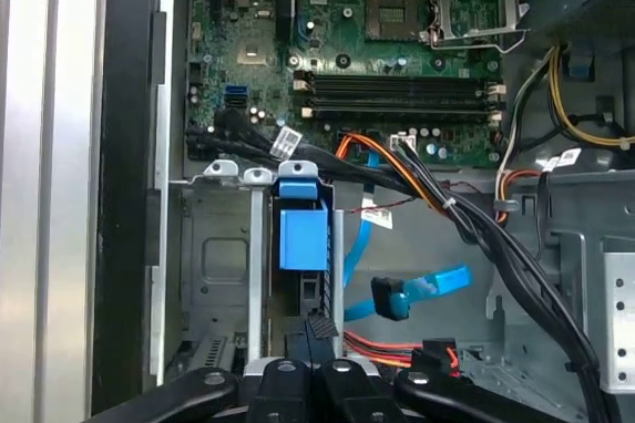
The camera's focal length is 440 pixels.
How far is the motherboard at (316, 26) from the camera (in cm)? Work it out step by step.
Actual span ≈ 22.7 cm
Edge pixels: (190, 21), (489, 33)
Span in the image = √((489 − 190)² + (33 − 21)²) = 299 px
Depth = focal length × actual span ÷ span in the image = 440 × 22.7 ÷ 299 = 33.4 cm
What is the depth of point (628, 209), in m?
0.222
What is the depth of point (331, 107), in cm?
32.7
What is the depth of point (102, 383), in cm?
17.3
